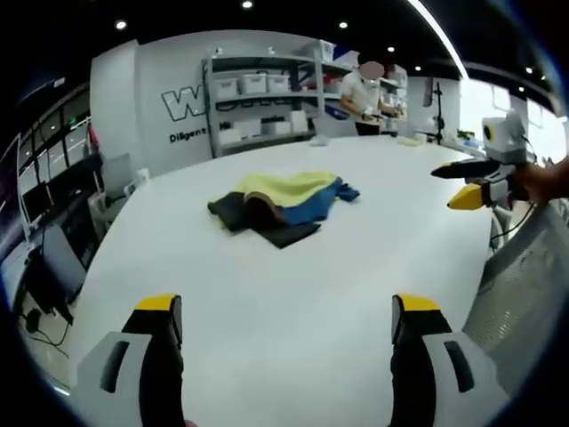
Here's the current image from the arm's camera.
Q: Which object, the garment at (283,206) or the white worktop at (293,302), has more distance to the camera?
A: garment
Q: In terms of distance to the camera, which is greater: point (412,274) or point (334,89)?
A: point (334,89)
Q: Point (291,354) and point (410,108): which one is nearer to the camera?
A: point (291,354)
